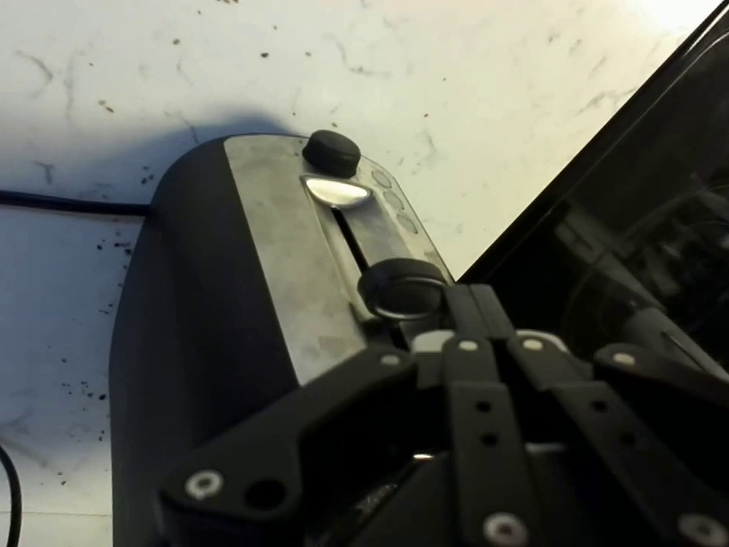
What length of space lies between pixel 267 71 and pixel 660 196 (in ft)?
1.10

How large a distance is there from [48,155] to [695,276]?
55.8 cm

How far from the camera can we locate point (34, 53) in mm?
249

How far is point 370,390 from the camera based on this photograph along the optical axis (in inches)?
4.31

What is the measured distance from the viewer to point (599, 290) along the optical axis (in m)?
0.51

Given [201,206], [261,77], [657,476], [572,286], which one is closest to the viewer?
[657,476]

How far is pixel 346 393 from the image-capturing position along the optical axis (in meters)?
0.11

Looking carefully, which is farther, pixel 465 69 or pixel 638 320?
pixel 638 320

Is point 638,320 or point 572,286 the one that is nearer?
point 572,286

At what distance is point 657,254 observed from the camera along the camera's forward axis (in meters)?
0.50

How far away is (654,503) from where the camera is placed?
7.3 cm

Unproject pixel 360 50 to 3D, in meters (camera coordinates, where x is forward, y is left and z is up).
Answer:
(0.294, 0.002, 0.118)

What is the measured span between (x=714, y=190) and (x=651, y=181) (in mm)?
78

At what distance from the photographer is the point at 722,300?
1.962ft

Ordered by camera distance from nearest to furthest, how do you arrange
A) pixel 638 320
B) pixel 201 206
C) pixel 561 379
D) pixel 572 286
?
pixel 561 379 → pixel 201 206 → pixel 572 286 → pixel 638 320

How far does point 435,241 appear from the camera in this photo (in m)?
0.40

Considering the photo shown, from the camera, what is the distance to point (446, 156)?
355mm

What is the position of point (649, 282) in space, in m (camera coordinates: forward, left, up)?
(0.531, -0.273, -0.008)

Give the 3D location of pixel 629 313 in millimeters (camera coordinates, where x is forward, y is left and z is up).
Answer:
(554, -266, -40)

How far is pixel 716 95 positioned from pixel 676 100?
0.04m

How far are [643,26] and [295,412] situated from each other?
0.35 meters

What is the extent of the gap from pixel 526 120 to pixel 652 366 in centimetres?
27.3

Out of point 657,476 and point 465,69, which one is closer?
point 657,476
